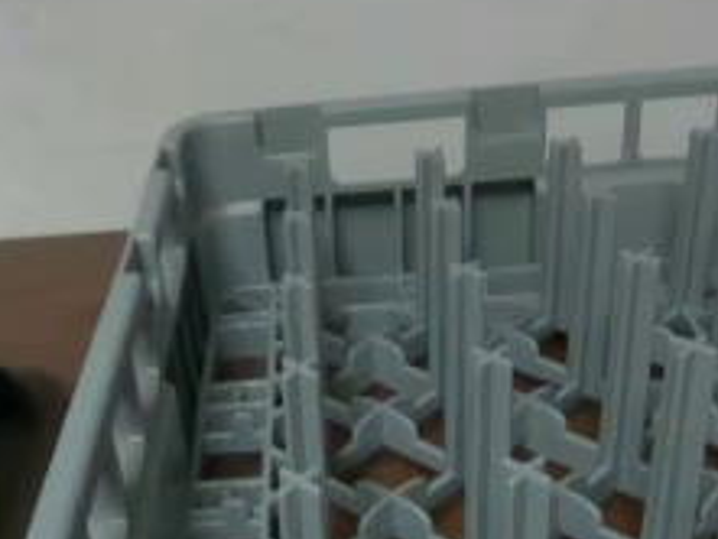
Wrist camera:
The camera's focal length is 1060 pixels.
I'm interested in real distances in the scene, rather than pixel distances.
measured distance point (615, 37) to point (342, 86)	14 cm.
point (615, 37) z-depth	58 cm.
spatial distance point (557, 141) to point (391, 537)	20 cm.
